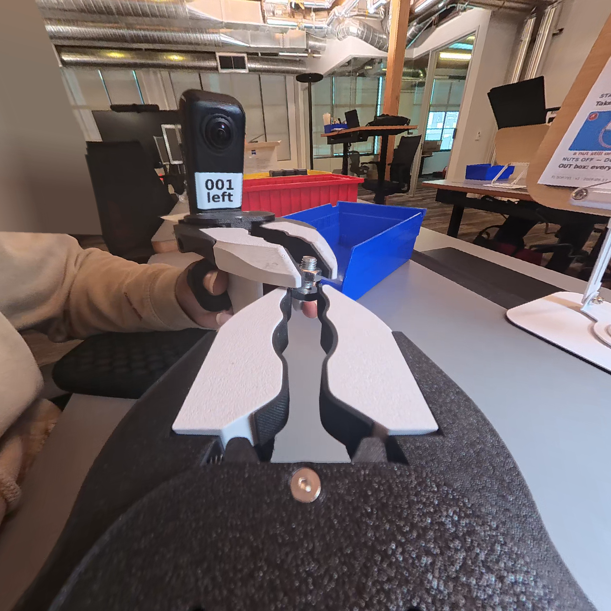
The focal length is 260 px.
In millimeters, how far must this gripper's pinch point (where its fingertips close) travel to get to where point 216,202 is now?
137

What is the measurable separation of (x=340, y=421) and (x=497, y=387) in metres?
0.265

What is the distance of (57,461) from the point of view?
0.210 m

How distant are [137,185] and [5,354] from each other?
1.164 m

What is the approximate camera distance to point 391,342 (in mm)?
91

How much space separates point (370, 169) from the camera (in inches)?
193.20

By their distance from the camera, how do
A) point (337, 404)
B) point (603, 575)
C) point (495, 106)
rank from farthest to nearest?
point (495, 106)
point (603, 575)
point (337, 404)

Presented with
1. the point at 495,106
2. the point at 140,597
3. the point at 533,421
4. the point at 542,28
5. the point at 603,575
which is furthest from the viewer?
the point at 542,28

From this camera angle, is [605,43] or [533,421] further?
[605,43]

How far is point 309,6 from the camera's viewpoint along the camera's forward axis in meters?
3.971

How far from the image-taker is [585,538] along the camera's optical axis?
0.157 meters

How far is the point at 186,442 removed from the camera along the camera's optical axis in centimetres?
6.1

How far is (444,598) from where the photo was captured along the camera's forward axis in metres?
0.037

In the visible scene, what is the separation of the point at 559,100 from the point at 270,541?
18.609 feet

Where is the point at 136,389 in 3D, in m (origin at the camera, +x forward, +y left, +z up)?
(0.258, 0.170, -0.084)

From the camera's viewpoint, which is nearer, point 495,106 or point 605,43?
point 605,43

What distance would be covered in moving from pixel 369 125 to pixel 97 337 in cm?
355.3

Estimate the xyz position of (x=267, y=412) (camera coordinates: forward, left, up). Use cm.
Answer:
(6.9, 1.0, -2.9)

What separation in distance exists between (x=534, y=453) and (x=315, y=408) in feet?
0.580

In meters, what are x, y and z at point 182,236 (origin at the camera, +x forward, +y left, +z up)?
(0.158, 0.076, 0.042)

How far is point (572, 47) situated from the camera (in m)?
3.298

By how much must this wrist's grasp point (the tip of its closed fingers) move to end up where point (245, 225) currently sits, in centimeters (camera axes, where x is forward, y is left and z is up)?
(5.2, 4.6, 5.3)

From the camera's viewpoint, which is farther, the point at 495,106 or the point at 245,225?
the point at 495,106

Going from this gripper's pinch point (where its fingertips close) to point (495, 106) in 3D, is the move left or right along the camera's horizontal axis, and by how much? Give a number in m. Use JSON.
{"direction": "right", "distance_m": 1.161}

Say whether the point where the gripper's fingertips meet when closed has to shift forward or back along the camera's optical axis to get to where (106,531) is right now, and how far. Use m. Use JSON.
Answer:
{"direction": "back", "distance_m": 0.098}

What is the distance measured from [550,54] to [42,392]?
19.861 feet

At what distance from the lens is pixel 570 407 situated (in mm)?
234
